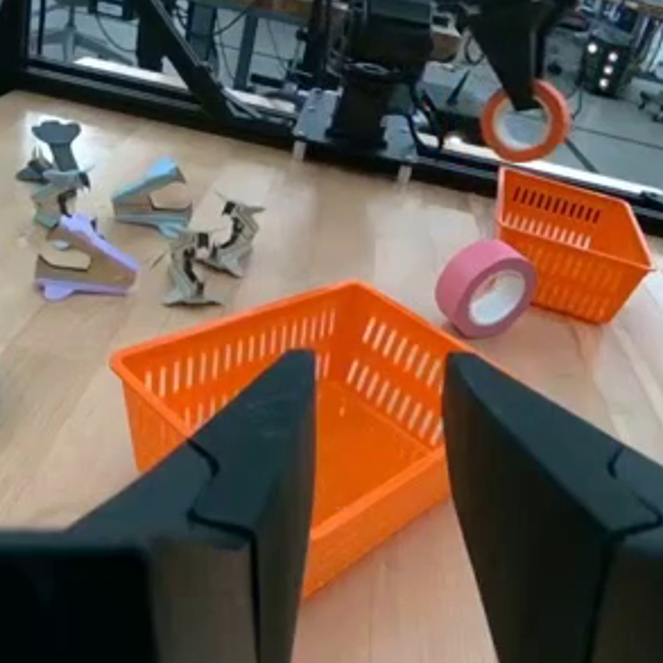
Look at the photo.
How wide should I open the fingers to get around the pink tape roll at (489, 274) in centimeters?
6
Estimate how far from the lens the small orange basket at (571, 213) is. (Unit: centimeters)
63
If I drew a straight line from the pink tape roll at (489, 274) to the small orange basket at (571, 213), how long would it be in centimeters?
21
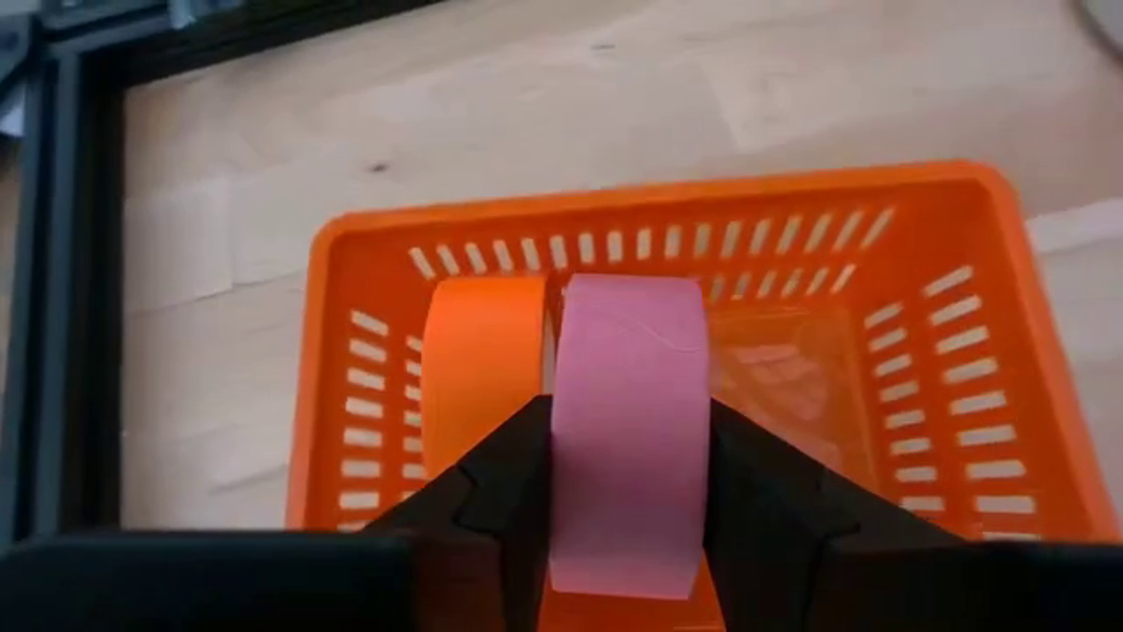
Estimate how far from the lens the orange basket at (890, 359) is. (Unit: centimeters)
15
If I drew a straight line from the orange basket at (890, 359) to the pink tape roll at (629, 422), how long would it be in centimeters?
10
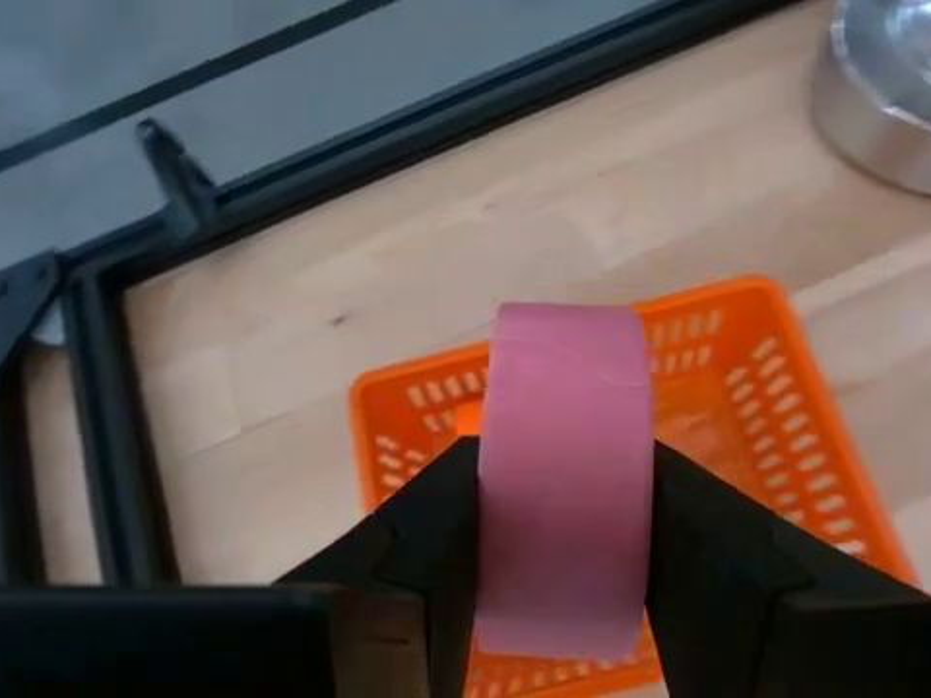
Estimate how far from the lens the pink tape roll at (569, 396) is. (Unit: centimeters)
9
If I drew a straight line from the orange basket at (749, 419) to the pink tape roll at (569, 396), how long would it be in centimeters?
18
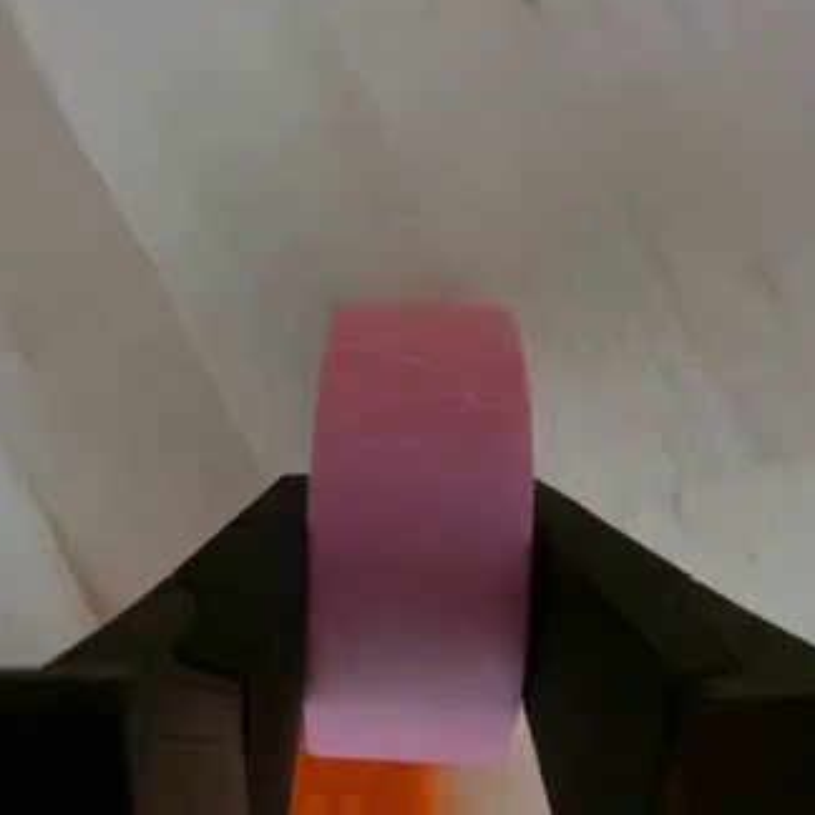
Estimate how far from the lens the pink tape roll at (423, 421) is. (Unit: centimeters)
9
